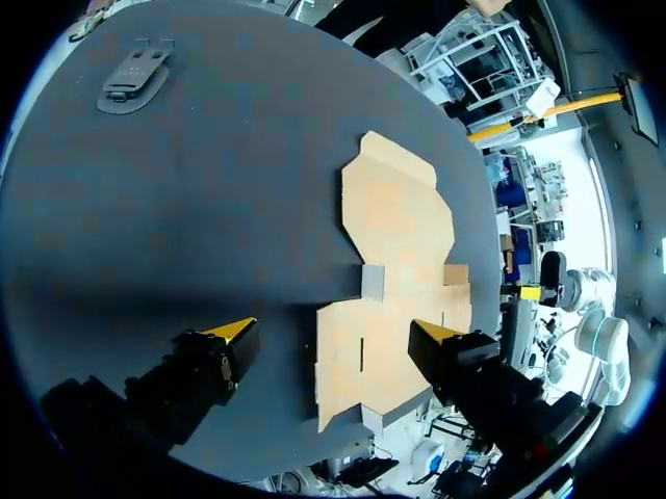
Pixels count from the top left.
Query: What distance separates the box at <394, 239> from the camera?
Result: 0.279 m.
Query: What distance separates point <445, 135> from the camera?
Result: 0.456 m.
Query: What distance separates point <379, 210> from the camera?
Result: 0.268 m.
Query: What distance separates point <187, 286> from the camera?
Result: 0.145 m.
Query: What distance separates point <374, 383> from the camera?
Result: 0.235 m.
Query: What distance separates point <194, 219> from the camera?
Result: 0.154 m.
